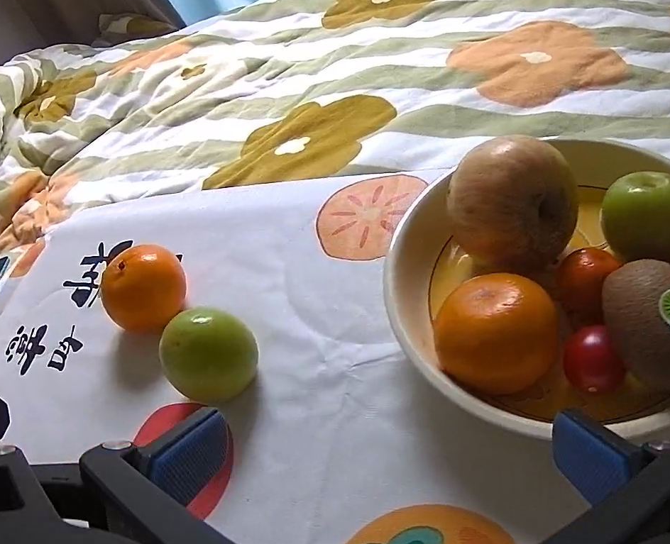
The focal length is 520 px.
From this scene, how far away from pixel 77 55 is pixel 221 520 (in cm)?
155.0

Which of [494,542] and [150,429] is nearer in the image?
[494,542]

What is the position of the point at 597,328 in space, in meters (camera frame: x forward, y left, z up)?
(0.220, -0.120, -0.025)

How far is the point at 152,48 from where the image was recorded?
1.281m

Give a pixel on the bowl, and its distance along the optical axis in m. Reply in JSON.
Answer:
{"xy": [403, 306], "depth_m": 0.263}

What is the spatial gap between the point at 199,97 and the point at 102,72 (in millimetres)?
433

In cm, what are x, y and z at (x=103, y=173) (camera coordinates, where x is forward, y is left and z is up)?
(96.4, 45.9, 19.5)

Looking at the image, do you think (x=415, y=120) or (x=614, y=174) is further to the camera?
(x=415, y=120)

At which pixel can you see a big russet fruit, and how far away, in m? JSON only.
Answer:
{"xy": [512, 203], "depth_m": 0.241}

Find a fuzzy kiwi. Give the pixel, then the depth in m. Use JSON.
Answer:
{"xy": [662, 323], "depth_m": 0.182}

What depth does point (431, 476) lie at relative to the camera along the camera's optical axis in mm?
231

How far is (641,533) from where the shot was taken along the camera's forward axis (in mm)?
61

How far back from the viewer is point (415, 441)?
0.806 feet

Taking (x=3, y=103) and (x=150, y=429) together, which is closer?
(x=150, y=429)

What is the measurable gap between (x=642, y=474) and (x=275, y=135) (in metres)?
0.796

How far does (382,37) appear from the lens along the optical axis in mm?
948

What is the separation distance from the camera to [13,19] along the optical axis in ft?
4.515

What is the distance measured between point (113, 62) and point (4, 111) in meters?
0.360

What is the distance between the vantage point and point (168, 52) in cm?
114.8

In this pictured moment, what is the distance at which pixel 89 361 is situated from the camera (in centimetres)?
35.3
